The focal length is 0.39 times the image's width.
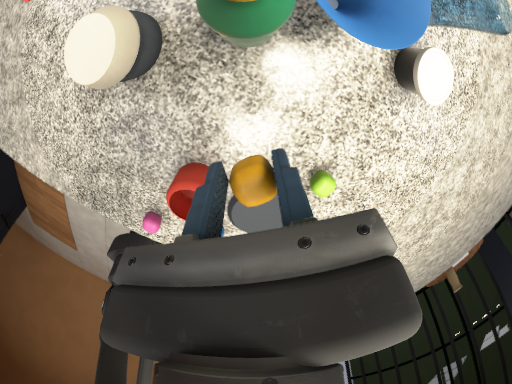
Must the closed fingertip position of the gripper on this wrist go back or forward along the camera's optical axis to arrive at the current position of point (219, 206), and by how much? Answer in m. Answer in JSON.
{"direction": "back", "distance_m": 0.031}

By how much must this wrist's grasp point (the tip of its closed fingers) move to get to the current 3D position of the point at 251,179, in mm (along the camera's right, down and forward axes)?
(2, 12, -19)

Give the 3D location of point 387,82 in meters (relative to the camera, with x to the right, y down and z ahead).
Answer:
(0.176, -0.147, 0.198)

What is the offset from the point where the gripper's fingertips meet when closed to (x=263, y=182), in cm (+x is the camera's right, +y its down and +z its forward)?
(1.1, 1.4, -1.8)

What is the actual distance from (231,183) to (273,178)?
30mm

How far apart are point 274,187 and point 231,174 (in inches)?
1.28

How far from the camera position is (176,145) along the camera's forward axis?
25.4 centimetres

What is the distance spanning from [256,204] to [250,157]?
0.035 m

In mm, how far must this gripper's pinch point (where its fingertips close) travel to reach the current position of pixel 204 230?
73

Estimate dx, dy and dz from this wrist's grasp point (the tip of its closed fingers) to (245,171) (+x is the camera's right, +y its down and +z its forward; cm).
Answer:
(-0.2, 0.6, -1.6)

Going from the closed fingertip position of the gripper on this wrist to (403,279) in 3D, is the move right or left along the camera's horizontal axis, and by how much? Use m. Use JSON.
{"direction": "right", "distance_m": 0.047}

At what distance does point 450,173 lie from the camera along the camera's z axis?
290mm

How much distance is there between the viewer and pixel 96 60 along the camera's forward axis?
0.352 ft

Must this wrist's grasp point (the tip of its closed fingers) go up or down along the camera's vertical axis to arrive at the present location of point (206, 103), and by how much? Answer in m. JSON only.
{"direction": "up", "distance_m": 0.088}

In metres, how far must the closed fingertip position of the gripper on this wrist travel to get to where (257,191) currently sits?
0.026

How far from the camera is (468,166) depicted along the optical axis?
276mm

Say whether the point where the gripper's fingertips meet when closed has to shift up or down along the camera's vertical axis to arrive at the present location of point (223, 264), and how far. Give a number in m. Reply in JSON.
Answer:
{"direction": "down", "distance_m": 0.044}

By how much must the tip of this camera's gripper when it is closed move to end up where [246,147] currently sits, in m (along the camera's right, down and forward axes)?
(-0.007, -0.039, 0.108)

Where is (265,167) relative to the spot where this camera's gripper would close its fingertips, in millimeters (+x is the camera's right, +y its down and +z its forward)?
(12, 3, -16)

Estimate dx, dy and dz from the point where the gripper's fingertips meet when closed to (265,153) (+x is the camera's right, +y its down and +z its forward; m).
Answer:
(0.018, -0.032, 0.114)
